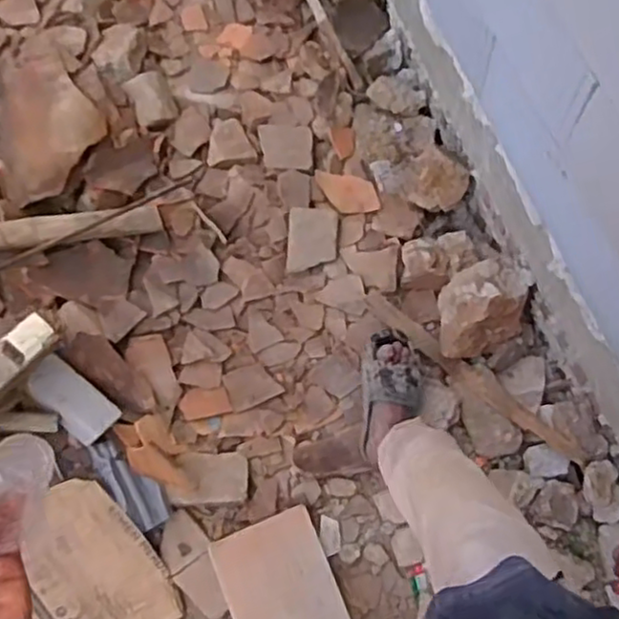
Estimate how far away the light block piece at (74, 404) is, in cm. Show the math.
Edges: (35, 367), (106, 430)
Actual size: about 18.9 cm
Size in pixels = sqrt((106 - 35)^2 + (430 - 367)^2) = 95 px
Focal length: about 700 px
Depth = focal length * actual size / size in pixels = 700 * 18.9 / 95 = 139.3 cm
